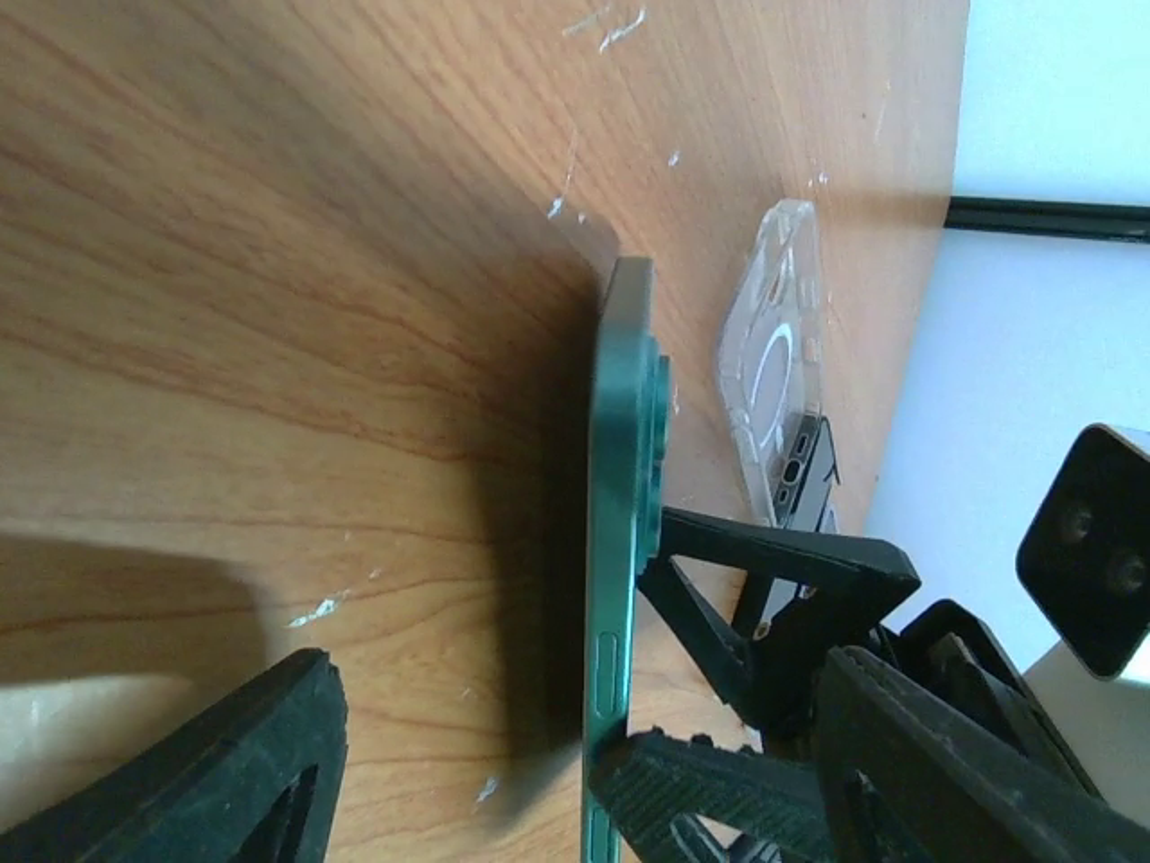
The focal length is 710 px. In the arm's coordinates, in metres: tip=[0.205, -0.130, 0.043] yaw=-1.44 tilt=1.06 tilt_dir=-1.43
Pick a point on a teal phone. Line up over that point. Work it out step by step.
Teal phone: at (633, 373)
Going straight down, the gripper lands at: (370, 604)
Error right in the picture ≈ 0.026 m
Error up in the picture ≈ 0.037 m
Picture right, in the arm's axes = (cos(yaw), sin(yaw)) = (cos(-1.44), sin(-1.44)) = (0.130, -0.991)
Picture up, in the arm's axes = (-sin(yaw), cos(yaw)) = (0.991, 0.130)
Move = error right × picture right + error up × picture up = 0.026 × (0.130, -0.991) + 0.037 × (0.991, 0.130) = (0.040, -0.021) m
Goal = tip + move = (0.205, -0.130) + (0.040, -0.021) = (0.245, -0.151) m
Distance to move = √(0.040² + (-0.021)²) = 0.045 m
Lined up before the move (within 0.02 m)? 0.045 ≥ 0.02, so no
